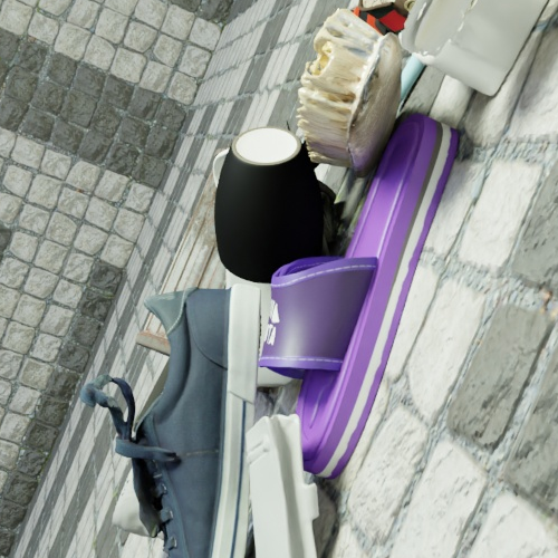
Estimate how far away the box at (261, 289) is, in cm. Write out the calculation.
Opposite edges: (215, 159), (284, 385)
True size parallel to the image plane ≈ 20.0 cm
Size in pixels = √((284 − 215)² + (385 − 159)²) = 236 px
Focal length ≈ 1020 px
Distance from the camera = focal length × true size / size in pixels = 1020 × 20.0 / 236 = 86.4 cm
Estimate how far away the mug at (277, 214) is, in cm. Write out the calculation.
Opposite edges: (266, 126), (266, 283)
True size parallel to the image plane ≈ 12.1 cm
Size in pixels = 283 − 126 = 157 px
Distance from the camera = focal length × true size / size in pixels = 1020 × 12.1 / 157 = 78.6 cm
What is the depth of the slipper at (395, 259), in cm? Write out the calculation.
Opposite edges: (430, 116), (303, 466)
True size parallel to the image plane ≈ 26.5 cm
Size in pixels = √((430 − 303)² + (466 − 116)²) = 372 px
Distance from the camera = focal length × true size / size in pixels = 1020 × 26.5 / 372 = 72.7 cm
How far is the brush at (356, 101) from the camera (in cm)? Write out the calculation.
Opposite edges: (355, 13), (316, 162)
True size parallel to the image plane ≈ 11.5 cm
Size in pixels = √((355 − 316)² + (162 − 13)²) = 154 px
Distance from the camera = focal length × true size / size in pixels = 1020 × 11.5 / 154 = 76.2 cm
